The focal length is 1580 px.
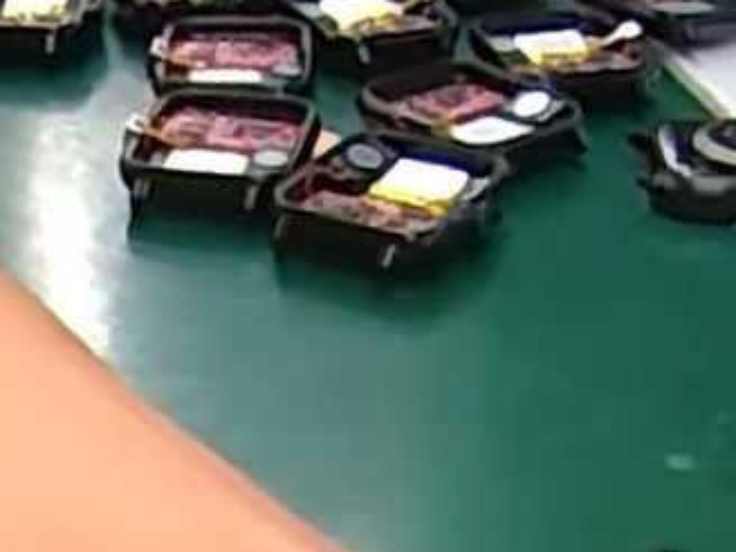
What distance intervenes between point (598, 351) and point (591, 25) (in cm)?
13.8

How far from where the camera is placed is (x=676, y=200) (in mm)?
331

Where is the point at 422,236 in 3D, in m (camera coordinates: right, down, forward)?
(0.010, -0.007, 0.300)

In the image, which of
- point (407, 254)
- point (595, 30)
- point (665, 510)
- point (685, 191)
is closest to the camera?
point (665, 510)

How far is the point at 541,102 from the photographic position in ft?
1.16

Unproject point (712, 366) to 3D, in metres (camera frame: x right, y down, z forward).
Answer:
(0.060, 0.016, 0.281)

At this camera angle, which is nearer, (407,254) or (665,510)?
(665,510)

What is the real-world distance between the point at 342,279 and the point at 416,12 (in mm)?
126

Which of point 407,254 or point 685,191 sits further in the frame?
point 685,191

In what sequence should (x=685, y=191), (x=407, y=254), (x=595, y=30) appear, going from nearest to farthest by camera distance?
1. (x=407, y=254)
2. (x=685, y=191)
3. (x=595, y=30)

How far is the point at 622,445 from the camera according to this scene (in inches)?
10.15

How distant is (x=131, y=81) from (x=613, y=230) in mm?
127

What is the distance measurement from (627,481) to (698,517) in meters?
0.01

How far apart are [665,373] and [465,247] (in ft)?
0.17

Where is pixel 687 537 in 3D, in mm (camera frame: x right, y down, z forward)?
(48, 39, 237)

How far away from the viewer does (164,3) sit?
41.3cm

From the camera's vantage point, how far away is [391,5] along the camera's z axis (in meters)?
0.42

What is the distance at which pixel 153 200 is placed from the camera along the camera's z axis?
323 mm

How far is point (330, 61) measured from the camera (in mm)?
389

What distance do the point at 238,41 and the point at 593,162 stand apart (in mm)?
96

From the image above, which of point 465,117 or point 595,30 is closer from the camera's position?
point 465,117

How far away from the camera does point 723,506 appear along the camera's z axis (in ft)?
0.81

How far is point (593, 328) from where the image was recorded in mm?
292
